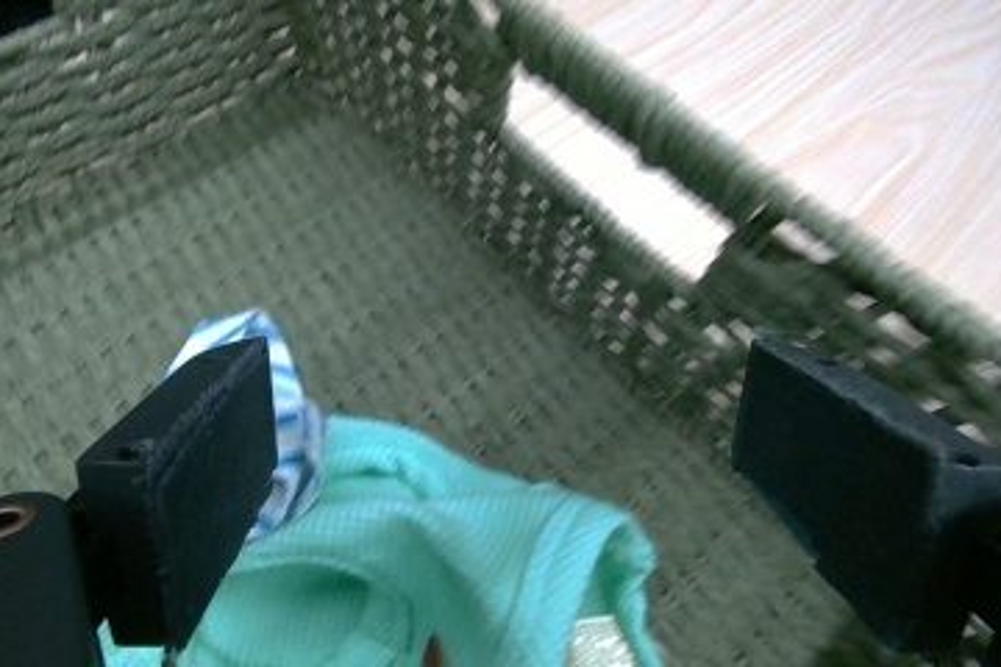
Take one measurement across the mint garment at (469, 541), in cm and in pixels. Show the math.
True size ≈ 10.7 cm
Edges: (259, 541), (646, 541)
Apparent size = 646 - 259 = 387 px
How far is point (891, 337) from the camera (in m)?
0.127
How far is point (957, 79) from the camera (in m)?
0.324
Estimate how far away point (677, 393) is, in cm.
21.0
